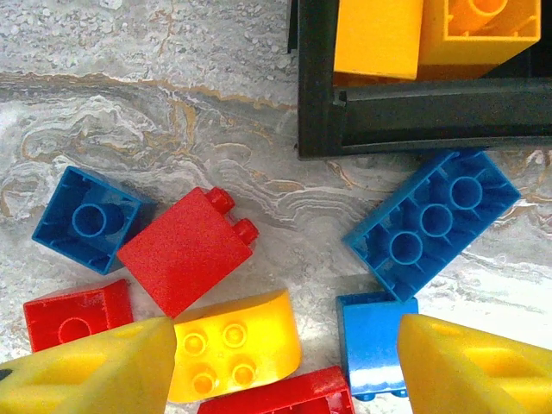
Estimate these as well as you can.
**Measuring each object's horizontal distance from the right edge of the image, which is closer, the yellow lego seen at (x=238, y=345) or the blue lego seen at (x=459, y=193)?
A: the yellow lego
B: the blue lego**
B

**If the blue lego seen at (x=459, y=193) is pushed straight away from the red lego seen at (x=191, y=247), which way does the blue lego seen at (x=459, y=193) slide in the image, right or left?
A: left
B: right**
B

